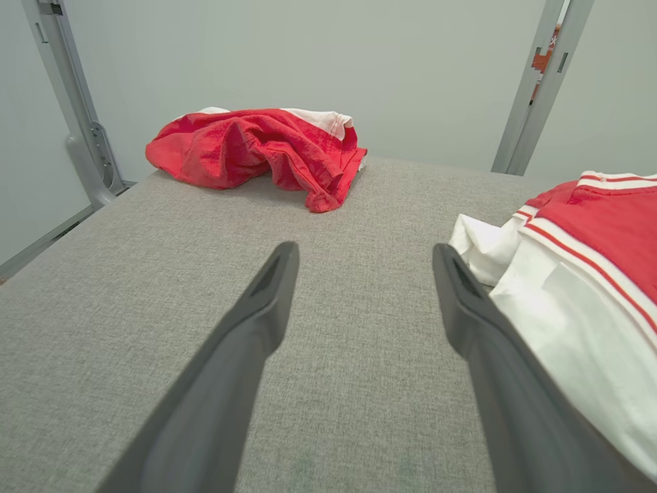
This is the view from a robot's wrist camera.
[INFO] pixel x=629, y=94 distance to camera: 56.5 cm
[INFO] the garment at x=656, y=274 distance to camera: 16.6 cm
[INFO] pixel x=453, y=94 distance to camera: 64.0 cm
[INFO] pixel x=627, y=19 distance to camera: 50.1 cm
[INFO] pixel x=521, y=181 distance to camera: 40.4 cm
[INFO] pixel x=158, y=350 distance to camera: 20.9 cm
